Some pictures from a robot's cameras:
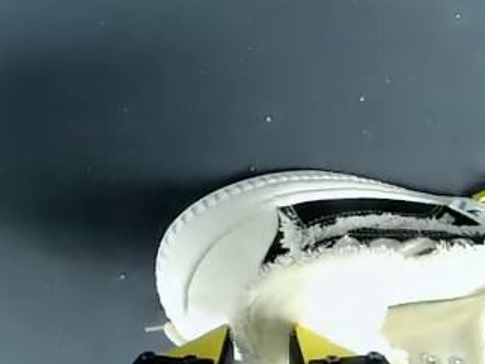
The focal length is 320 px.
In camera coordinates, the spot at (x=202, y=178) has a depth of eighteen centimetres.
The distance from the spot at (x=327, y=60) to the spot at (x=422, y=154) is nine centimetres.
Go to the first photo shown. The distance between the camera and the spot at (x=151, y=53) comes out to sixteen centimetres.
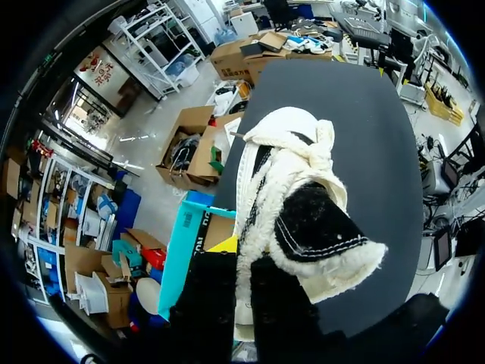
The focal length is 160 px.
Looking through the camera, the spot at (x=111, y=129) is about three hundred thirty-nine centimetres away.
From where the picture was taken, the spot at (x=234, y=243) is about ten centimetres away.
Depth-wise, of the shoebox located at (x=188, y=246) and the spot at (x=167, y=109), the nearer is the shoebox located at (x=188, y=246).
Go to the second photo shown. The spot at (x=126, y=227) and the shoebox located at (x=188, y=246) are one hundred eighty-five centimetres apart.
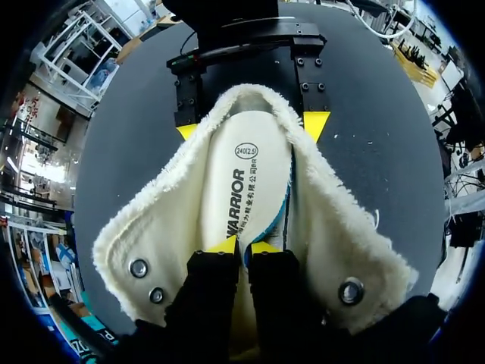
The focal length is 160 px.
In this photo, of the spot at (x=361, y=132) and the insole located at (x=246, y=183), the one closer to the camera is the insole located at (x=246, y=183).
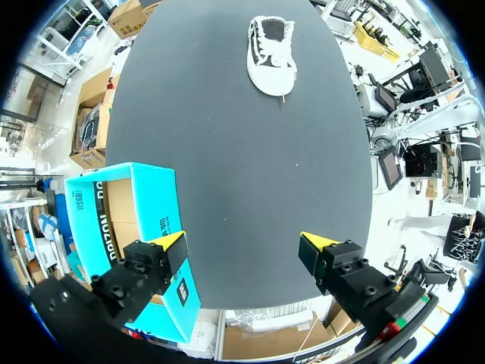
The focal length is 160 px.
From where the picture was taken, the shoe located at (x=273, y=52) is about twenty-four centimetres away.
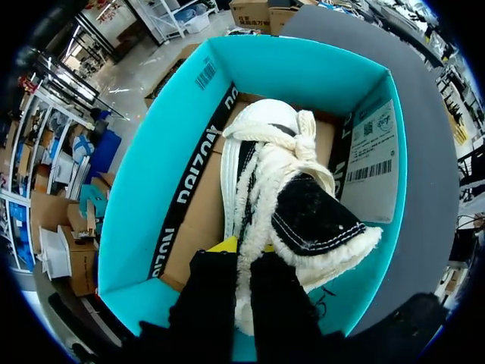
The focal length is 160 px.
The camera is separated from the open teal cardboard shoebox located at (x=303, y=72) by sixteen centimetres.
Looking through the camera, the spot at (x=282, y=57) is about fifteen centimetres away.
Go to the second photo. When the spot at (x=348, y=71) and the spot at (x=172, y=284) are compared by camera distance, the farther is the spot at (x=348, y=71).
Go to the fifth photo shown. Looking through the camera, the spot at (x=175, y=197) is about nineteen centimetres away.
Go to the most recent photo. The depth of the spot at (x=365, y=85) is thirteen centimetres.
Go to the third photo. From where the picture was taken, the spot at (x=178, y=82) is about eleven centimetres away.
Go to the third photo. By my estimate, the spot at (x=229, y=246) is nine centimetres from the camera.
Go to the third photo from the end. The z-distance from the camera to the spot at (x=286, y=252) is eight centimetres.
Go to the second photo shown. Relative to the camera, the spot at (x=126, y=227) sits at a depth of one hundred fifty-six centimetres.
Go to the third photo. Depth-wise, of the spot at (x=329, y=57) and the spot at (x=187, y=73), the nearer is the spot at (x=187, y=73).
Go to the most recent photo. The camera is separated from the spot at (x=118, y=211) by eleven centimetres.
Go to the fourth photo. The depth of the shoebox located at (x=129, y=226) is thirty centimetres.
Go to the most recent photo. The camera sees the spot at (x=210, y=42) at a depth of fourteen centimetres.
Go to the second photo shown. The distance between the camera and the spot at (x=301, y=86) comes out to fifty-six centimetres.
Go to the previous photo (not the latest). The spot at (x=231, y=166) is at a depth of thirty-one centimetres.
